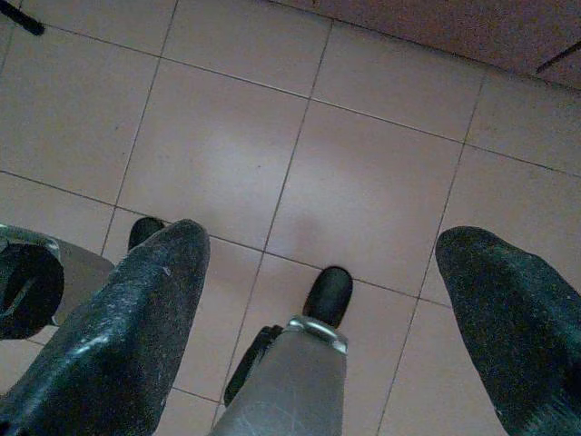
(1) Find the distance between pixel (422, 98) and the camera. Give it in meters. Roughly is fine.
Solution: It's roughly 0.67 m from the lens.
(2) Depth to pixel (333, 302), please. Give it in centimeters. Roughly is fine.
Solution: Around 64 cm.
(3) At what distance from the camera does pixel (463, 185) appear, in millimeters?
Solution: Roughly 664 mm from the viewpoint.
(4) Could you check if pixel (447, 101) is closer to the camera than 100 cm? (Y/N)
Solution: Y
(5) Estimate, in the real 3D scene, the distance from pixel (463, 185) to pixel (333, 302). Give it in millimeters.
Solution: ~315 mm
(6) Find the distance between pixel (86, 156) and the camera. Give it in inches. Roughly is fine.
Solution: About 27 in from the camera.
